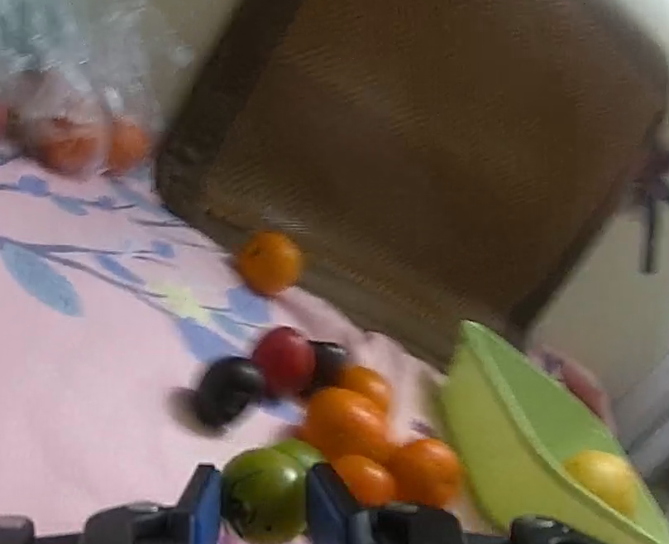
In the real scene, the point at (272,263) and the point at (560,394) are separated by 25.3 centimetres, point to point.
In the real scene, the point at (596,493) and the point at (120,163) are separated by 35.8 centimetres, point to point.
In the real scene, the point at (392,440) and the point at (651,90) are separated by 41.7 centimetres, point to point.
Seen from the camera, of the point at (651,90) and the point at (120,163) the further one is the point at (651,90).
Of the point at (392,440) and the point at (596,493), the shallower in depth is the point at (392,440).
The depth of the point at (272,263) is 35.2 centimetres.
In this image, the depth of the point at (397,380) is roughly 37.3 centimetres.
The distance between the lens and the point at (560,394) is 45.0 centimetres.
